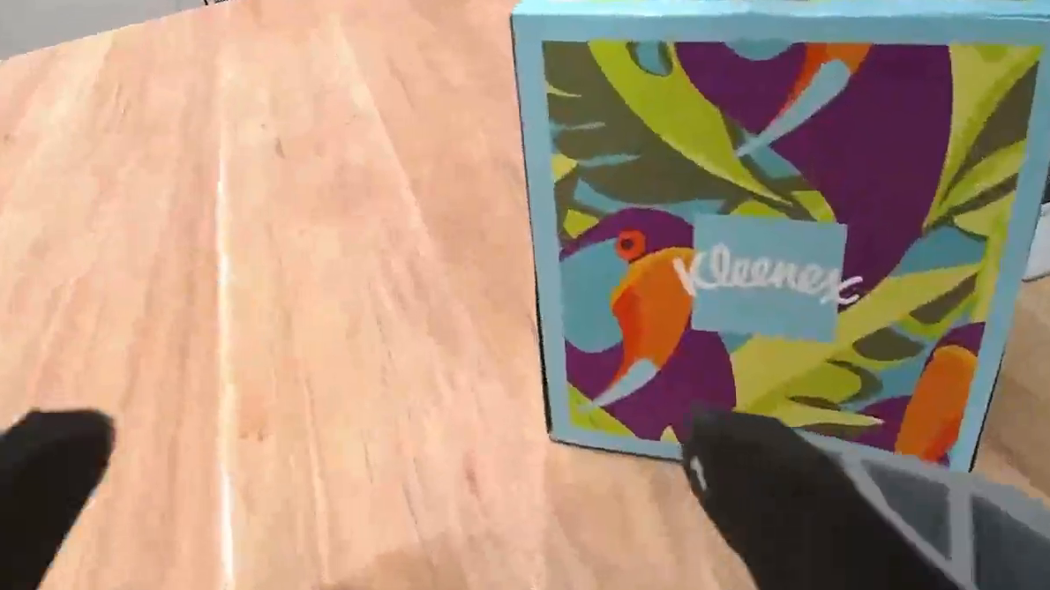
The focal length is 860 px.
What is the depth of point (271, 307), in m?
0.331
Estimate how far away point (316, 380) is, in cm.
29.0
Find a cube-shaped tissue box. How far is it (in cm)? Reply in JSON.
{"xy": [788, 197], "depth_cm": 18.3}
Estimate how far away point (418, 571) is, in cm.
21.7
